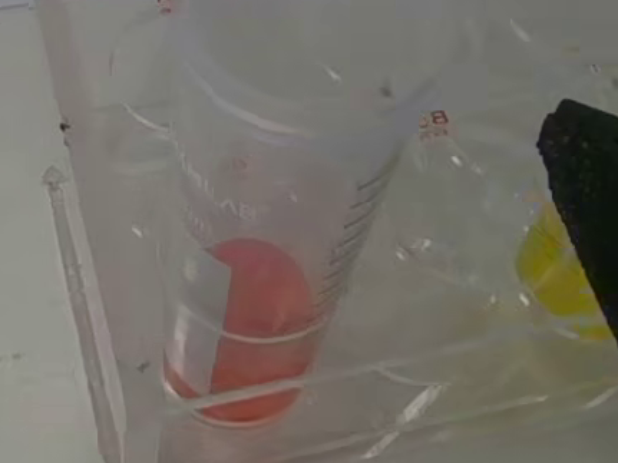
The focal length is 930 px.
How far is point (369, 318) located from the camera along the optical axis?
22.2 cm

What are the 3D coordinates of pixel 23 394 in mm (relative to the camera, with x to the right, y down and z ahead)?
(-63, 37, 201)

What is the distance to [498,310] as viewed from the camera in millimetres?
227

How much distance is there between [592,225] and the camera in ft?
0.388

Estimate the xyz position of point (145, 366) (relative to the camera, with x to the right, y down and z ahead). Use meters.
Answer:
(-0.037, 0.030, 0.206)

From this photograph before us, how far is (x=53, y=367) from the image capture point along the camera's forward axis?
205 millimetres

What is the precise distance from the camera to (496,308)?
0.227m

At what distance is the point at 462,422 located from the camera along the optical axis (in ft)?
0.716

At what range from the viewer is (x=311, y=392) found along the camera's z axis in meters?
0.211

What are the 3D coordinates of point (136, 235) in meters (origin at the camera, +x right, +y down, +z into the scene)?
(-0.042, 0.001, 0.222)

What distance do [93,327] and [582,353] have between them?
0.361 feet

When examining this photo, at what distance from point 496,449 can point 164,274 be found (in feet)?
0.269

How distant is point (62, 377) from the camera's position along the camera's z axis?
20.4 centimetres

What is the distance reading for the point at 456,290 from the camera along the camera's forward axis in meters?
0.228
